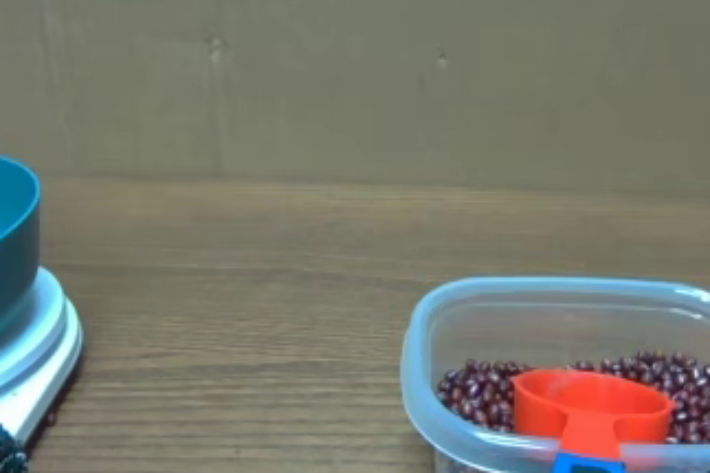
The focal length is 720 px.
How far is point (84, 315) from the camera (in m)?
0.448
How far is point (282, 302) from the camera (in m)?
0.464
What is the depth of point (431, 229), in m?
0.556
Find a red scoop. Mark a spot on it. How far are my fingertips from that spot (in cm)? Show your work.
Where the fingertips would meet: pixel (366, 470), depth ≈ 9.5 cm
Red scoop: pixel (590, 421), depth ≈ 26.4 cm
Ahead = object depth - fingertip depth = 26.4 - 9.5 = 16.9 cm
Right of the fingertips ≈ 8.3 cm
Down from the fingertips ≈ 4.4 cm
Straight-line distance = sqrt(ahead^2 + right^2 + down^2) = sqrt(16.9^2 + 8.3^2 + 4.4^2) = 19.3 cm
